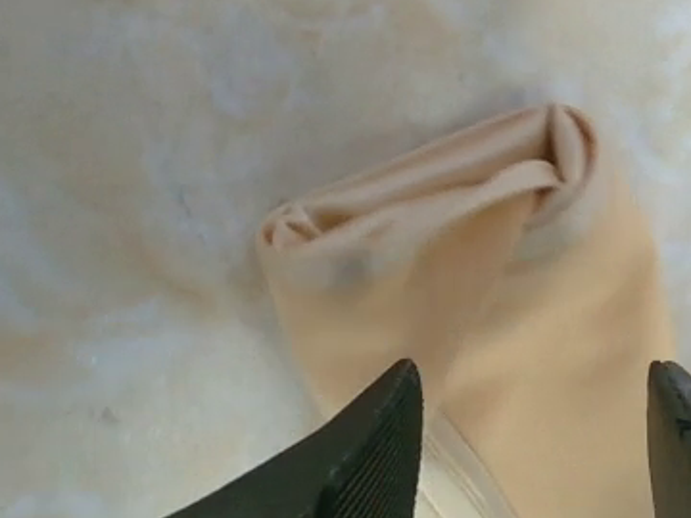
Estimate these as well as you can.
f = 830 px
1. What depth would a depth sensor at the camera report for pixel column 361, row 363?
17.9cm
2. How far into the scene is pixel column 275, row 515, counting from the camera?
8.4cm
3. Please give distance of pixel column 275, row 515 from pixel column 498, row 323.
10.9cm
